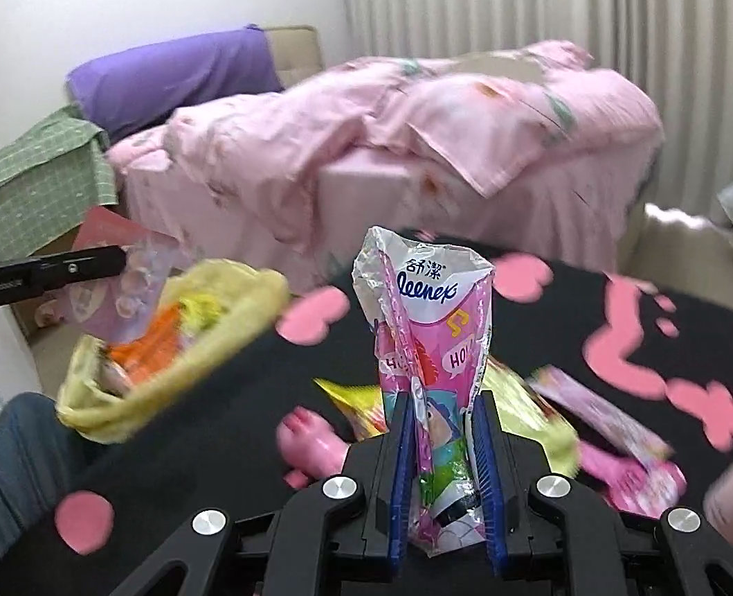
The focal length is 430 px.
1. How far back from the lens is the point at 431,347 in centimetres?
about 12.2cm
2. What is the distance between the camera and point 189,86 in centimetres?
about 183.8cm
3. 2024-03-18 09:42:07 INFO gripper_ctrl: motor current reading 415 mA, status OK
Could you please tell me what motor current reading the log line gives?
The log line gives a motor current reading of 415 mA.
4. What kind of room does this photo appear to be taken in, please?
A bedroom
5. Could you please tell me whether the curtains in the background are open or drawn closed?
Drawn closed
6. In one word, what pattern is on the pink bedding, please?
Floral
